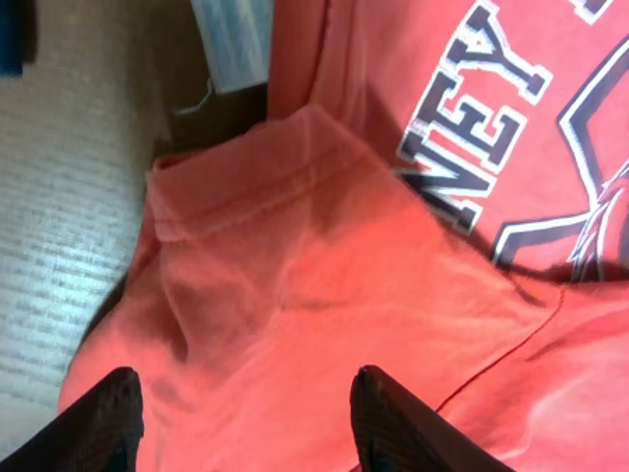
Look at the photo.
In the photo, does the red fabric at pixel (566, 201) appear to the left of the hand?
no
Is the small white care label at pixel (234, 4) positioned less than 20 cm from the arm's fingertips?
yes
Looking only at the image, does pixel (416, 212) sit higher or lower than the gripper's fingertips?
higher
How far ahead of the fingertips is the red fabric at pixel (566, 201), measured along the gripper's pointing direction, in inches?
4.1 in
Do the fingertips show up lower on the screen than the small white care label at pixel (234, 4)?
yes
